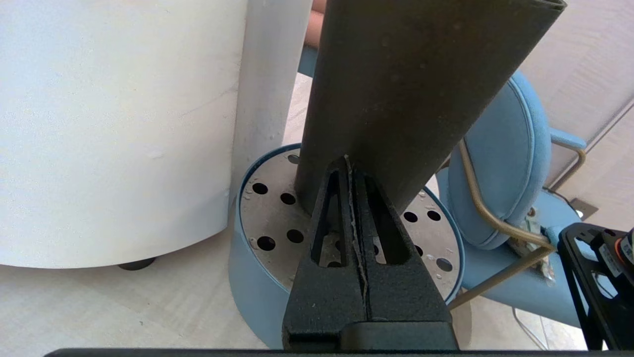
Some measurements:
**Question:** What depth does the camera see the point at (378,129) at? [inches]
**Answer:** about 4.5 inches

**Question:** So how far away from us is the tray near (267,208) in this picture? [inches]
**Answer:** about 6.5 inches

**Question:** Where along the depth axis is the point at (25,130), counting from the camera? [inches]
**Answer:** about 4.3 inches

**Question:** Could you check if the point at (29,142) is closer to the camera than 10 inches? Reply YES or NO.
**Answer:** YES

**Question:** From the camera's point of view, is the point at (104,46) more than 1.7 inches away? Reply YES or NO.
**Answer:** YES

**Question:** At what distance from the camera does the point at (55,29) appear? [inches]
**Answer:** about 3.7 inches

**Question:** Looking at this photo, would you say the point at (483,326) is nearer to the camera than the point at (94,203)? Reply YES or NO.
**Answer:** NO

